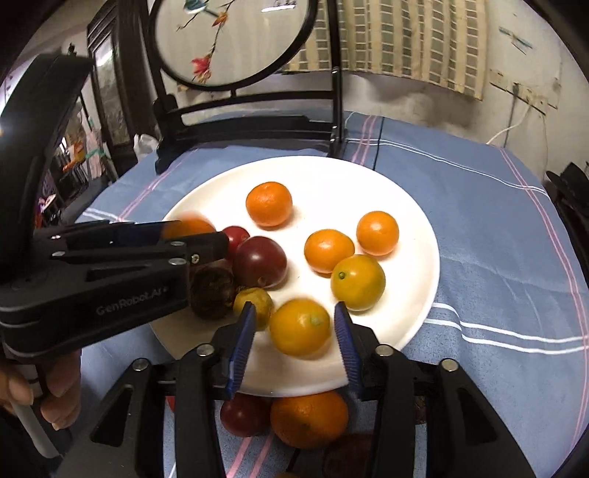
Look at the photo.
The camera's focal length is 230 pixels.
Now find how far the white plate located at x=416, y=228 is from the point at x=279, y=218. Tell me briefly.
4.9 inches or so.

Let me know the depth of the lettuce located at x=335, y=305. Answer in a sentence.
I can't find the lettuce in this picture.

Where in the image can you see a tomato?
x=244, y=413

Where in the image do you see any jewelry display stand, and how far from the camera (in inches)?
The camera can't see the jewelry display stand from here.

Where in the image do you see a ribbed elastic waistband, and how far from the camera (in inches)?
I can't see the ribbed elastic waistband here.

